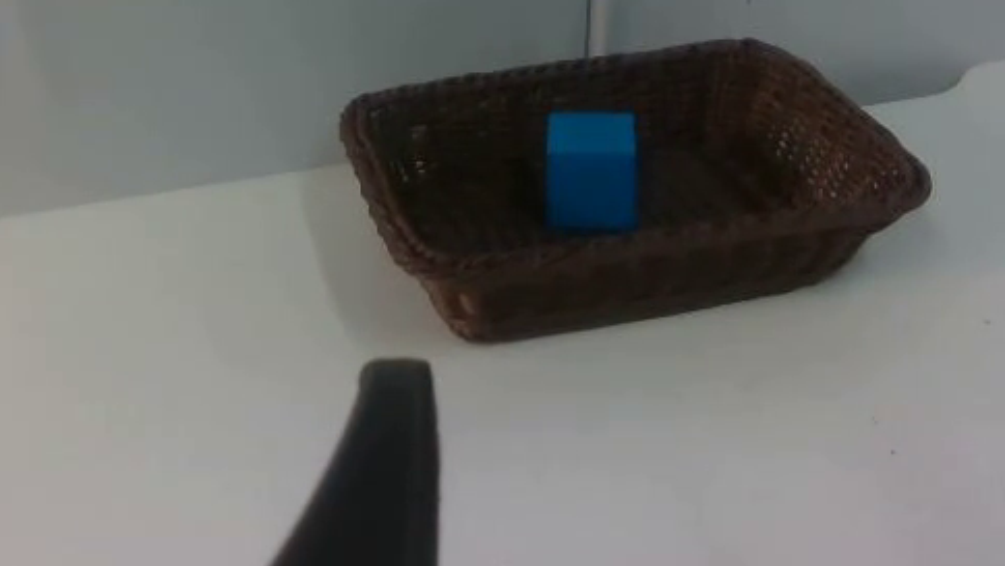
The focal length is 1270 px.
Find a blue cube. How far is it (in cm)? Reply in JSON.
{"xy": [591, 168], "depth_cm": 70.5}
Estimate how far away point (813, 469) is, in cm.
59.2
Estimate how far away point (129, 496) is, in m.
0.597
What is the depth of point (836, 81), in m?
0.891
